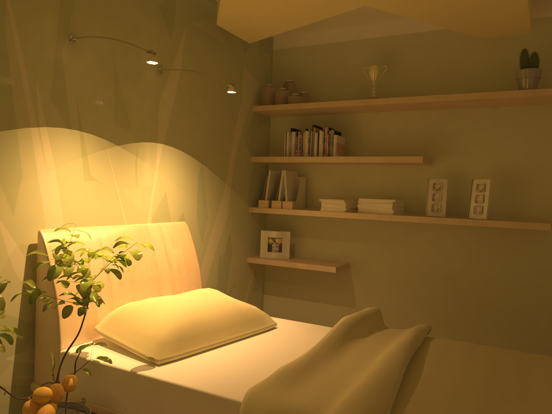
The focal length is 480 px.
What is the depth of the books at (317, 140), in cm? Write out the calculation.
Opposite edges: (318, 125), (316, 156)
Actual span ~ 23.6 cm
Span in the image = sqrt((318 - 316)**2 + (156 - 125)**2) = 31 px
Distance from the camera = focal length * actual span / span in the image = 480 * 23.6 / 31 = 365.4 cm
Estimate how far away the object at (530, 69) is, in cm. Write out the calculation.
Opposite edges: (534, 51), (524, 89)
Actual span ~ 24.3 cm
Span in the image = sqrt((534 - 524)**2 + (89 - 51)**2) = 39 px
Distance from the camera = focal length * actual span / span in the image = 480 * 24.3 / 39 = 299.1 cm
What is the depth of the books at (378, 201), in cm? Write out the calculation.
Opposite edges: (358, 201), (403, 202)
Actual span ~ 33.0 cm
Span in the image = sqrt((403 - 358)**2 + (202 - 201)**2) = 45 px
Distance from the camera = focal length * actual span / span in the image = 480 * 33.0 / 45 = 352.0 cm
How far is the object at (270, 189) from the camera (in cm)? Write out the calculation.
Opposite edges: (277, 171), (264, 208)
Actual span ~ 31.0 cm
Span in the image = sqrt((277 - 264)**2 + (208 - 171)**2) = 39 px
Distance from the camera = focal length * actual span / span in the image = 480 * 31.0 / 39 = 381.5 cm
